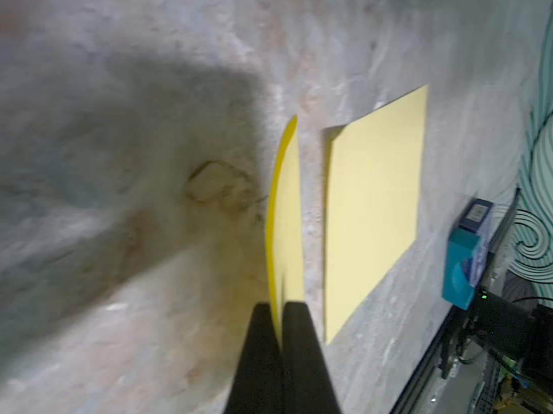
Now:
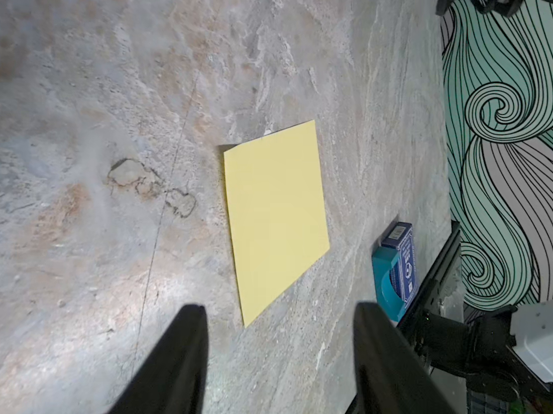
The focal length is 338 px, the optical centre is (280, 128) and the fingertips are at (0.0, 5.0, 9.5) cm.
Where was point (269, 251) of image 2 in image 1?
[359, 255]
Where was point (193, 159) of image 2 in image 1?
[293, 151]
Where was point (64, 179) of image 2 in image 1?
[120, 205]
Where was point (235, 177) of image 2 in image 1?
[338, 169]
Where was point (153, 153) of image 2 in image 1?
[246, 148]
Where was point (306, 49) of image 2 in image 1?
out of view
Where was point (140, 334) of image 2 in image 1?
[216, 385]
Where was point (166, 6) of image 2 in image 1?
out of view
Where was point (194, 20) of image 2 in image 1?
out of view
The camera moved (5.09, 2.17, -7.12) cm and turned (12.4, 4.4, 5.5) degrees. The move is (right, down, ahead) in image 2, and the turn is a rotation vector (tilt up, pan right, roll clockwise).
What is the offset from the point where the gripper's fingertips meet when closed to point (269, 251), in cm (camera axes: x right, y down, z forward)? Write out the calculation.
In image 1: (359, 255)
Lens distortion: small
With the camera's turn undone = (359, 255) rotated by (-12.4, -4.4, -5.5) degrees = (356, 336)
Shift in x = 356 - 269 = 87 px
Pixels from centre = 356 - 280 = 76 px
Depth = (focal length × move right - pixels from centre × move ahead) / shift = (338 × 5.09 - 76 × (-7.12)) / 87 = (1720.42 - (-541.12)) / 87 = 2261.54 / 87 = 26.0 cm
Right of the camera ≈ -0.9 cm
Down from the camera ≈ 8.9 cm
Offset = (right, down, depth) - fingertips = (-0.9, 8.9, 26.0) - (0.0, 5.0, 9.5) = (-0.9, 3.9, 16.5) cm
Between the fingers? no
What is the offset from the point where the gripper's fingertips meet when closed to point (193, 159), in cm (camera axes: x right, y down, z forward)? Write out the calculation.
In image 1: (293, 151)
Lens distortion: small
With the camera's turn undone = (293, 151) rotated by (-12.4, -4.4, -5.5) degrees = (273, 227)
Shift in x = 273 - 193 = 80 px
Pixels from centre = 273 - 280 = -7 px
Depth = (focal length × move right - pixels from centre × move ahead) / shift = (338 × 5.09 - (-7) × (-7.12)) / 80 = (1720.42 - 49.84) / 80 = 1670.58 / 80 = 20.9 cm
Right of the camera = (x - centre x) × depth / focal length = (193 - 280) × 20.9 / 338 = -5.4 cm
Down from the camera = (y - centre y) × depth / focal length = (159 - 128) × 20.9 / 338 = 1.9 cm
Offset = (right, down, depth) - fingertips = (-5.4, 1.9, 20.9) - (0.0, 5.0, 9.5) = (-5.4, -3.1, 11.4) cm
Between the fingers? no
